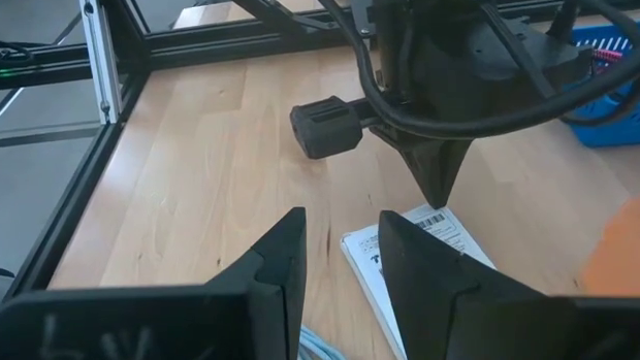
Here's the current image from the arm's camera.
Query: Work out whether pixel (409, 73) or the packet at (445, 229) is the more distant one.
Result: packet at (445, 229)
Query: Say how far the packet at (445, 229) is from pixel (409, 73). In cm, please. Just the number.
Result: 11.8
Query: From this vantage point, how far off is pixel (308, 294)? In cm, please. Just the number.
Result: 23.9
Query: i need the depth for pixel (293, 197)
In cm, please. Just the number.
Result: 29.5
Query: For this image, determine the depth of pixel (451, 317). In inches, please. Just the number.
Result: 2.3
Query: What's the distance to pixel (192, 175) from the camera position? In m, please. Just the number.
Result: 0.324
